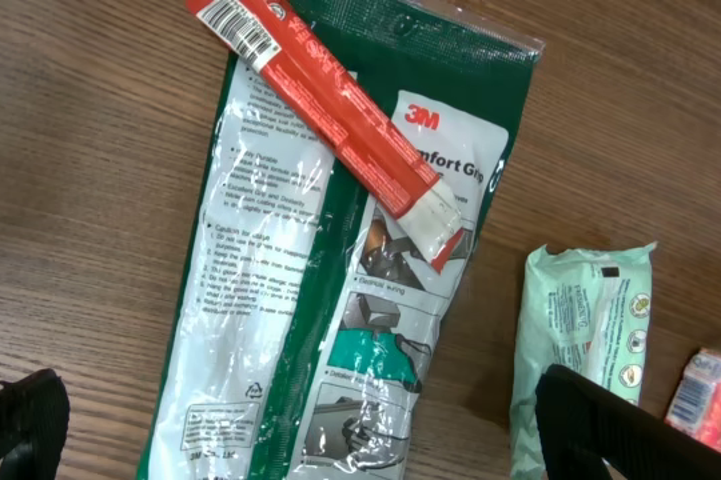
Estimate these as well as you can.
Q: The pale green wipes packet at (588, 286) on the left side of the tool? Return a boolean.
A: False
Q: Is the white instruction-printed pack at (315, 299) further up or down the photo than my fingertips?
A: Up.
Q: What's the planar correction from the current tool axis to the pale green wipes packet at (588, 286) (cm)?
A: Right 13.3 centimeters, then down 3.8 centimeters.
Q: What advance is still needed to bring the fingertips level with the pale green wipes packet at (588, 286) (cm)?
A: 10.5 centimeters.
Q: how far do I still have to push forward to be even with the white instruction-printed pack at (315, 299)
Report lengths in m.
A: 0.097 meters.
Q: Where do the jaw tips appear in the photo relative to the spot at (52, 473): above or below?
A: Above.
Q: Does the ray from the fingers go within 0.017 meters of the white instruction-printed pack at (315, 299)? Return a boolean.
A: False
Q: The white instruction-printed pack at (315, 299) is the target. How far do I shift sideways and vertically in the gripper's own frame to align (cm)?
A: Right 0.2 centimeters, then down 4.0 centimeters.
